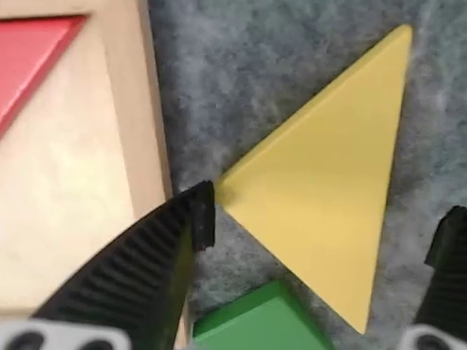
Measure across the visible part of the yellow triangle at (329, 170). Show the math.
Physical span ≈ 4.0 cm
Opposite edges: (243, 157), (389, 180)
Apparent span = √((389 − 243)² + (180 − 157)²) = 148 px
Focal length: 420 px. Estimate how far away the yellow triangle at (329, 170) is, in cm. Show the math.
Depth = focal length × physical span ÷ apparent span = 420 × 4.0 ÷ 148 = 11.4 cm
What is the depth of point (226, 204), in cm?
12.0
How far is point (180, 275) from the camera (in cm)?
9.7
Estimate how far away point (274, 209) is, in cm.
12.0
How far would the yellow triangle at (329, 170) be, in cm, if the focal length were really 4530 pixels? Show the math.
Depth = focal length × physical span ÷ apparent span = 4530 × 4.0 ÷ 148 = 122.4 cm
